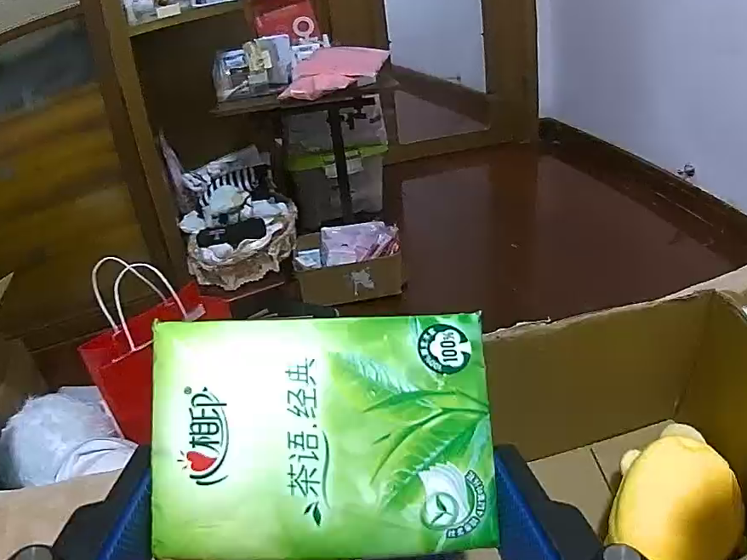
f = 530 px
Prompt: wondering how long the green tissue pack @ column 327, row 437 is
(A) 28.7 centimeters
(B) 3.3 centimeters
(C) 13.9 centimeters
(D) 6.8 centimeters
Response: (D)

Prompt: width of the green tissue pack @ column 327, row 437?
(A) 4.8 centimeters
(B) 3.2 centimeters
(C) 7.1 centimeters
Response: (A)

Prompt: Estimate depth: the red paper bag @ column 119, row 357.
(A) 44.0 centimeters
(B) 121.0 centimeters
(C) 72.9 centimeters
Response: (C)

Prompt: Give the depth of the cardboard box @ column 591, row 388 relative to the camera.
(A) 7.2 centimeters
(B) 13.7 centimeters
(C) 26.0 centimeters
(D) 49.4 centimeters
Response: (C)

